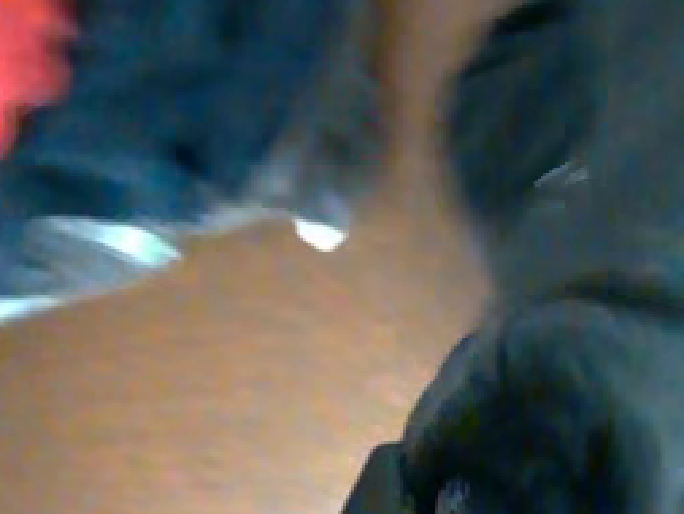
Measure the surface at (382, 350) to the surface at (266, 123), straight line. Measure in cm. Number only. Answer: 10.3
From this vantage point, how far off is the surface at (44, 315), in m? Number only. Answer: 0.422
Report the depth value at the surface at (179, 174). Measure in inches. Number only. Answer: 12.0
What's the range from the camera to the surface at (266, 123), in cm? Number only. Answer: 30.2
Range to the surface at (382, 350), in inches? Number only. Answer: 13.7
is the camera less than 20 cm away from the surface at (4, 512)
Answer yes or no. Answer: no
